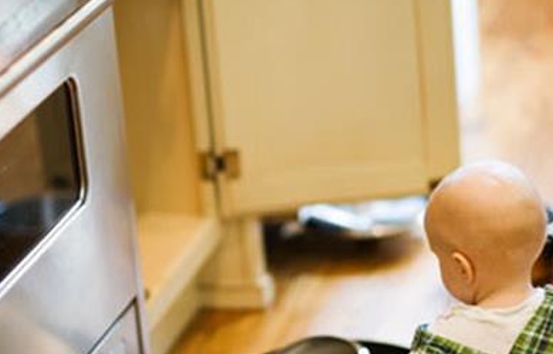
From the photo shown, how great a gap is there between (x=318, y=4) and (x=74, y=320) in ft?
2.72

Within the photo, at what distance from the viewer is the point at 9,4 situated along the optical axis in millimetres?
1999

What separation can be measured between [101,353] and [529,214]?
688 mm

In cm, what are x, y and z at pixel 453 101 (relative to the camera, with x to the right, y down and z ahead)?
(30, -13, 293)

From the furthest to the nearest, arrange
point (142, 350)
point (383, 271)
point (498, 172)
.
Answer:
point (383, 271), point (142, 350), point (498, 172)

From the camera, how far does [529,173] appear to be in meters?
3.49

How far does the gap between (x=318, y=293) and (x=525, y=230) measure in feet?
3.53

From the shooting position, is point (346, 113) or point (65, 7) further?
point (346, 113)

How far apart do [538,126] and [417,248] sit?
0.59m

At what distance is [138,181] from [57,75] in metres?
0.87

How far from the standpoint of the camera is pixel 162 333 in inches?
116

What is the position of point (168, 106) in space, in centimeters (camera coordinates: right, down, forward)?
(-19, -12, 297)

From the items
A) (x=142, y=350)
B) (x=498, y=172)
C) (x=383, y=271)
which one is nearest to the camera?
(x=498, y=172)

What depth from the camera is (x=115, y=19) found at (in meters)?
2.97

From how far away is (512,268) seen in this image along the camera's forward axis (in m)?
2.14

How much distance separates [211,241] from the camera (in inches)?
119

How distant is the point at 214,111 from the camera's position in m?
2.95

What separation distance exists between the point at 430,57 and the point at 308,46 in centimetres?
21

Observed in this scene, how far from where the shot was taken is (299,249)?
334 centimetres

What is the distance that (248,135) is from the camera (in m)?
2.97

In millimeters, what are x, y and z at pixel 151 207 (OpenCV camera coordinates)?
(-228, 55, 3072)

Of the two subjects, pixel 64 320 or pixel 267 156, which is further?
pixel 267 156
